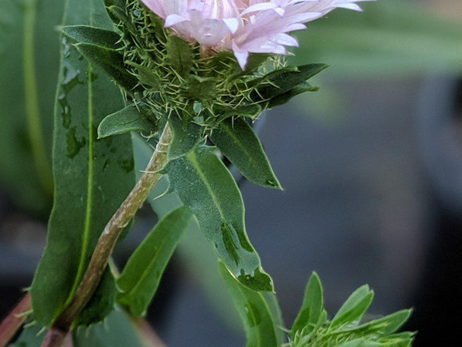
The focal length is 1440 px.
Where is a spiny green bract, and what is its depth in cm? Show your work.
Location: (192, 71)
Edges: (87, 49), (281, 103)
Span in pixels = sqrt((281 - 87)**2 + (103 - 49)**2) = 201 px
True span ~ 3.8 cm
Distance = focal length * true span / span in pixels = 1440 * 3.8 / 201 = 27.2 cm
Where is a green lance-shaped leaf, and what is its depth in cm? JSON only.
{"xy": [80, 162], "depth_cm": 31.5}
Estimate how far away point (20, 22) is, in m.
0.444
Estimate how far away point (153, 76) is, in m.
0.267
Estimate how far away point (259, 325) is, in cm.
31.2
